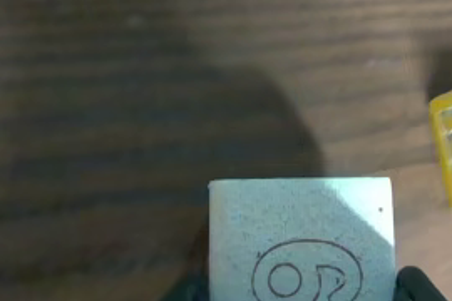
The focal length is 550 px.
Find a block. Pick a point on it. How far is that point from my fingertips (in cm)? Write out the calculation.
Where the fingertips would meet: at (293, 300), depth ~ 9.5 cm
Block: at (300, 229), depth ~ 8.6 cm
Forward = object depth - fingertip depth = 8.6 - 9.5 = -0.9 cm
Right of the fingertips ~ 0.1 cm
Down from the fingertips ~ -1.5 cm
Total distance = sqrt(forward**2 + right**2 + down**2) = sqrt((-0.9)**2 + 0.1**2 + (-1.5)**2) = 1.8 cm
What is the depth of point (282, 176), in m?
0.124
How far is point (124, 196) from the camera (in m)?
0.109
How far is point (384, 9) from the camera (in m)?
0.145
